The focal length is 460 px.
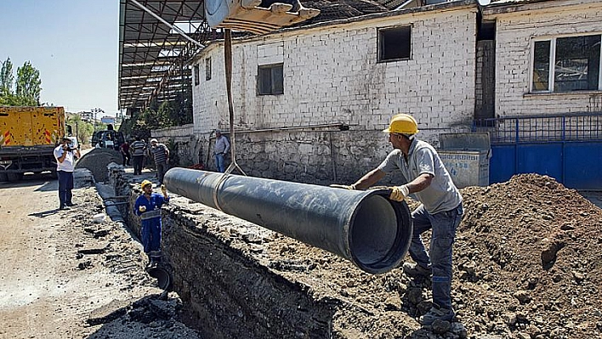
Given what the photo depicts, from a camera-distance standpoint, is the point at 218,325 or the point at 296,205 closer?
the point at 296,205

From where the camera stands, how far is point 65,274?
7.86 metres

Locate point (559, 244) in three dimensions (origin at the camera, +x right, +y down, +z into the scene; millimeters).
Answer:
(2264, 657, 4062)

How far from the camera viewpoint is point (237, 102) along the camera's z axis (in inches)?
531

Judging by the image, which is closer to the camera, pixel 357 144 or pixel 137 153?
pixel 357 144

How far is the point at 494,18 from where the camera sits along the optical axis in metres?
9.87

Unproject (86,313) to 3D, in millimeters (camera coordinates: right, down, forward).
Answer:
(-3060, 2048, 6598)

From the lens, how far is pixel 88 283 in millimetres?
7562

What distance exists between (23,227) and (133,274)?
380 centimetres

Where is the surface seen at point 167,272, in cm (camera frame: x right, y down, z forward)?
(-219, 170, 763)

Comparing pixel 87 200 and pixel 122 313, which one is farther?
pixel 87 200

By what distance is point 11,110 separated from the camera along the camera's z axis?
1559 cm

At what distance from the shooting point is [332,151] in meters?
11.7

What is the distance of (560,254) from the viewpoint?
13.0ft

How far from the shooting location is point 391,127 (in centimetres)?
355

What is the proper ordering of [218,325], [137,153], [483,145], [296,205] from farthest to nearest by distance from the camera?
[137,153] > [483,145] > [218,325] > [296,205]

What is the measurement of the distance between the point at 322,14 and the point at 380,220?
1190 cm

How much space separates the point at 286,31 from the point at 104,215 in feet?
21.4

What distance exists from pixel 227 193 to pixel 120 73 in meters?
25.3

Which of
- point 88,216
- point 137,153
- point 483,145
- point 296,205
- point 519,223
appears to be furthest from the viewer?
point 137,153

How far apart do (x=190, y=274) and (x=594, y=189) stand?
7.99 m

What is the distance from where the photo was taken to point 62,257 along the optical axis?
850 cm

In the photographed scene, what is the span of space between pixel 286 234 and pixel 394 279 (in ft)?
4.14
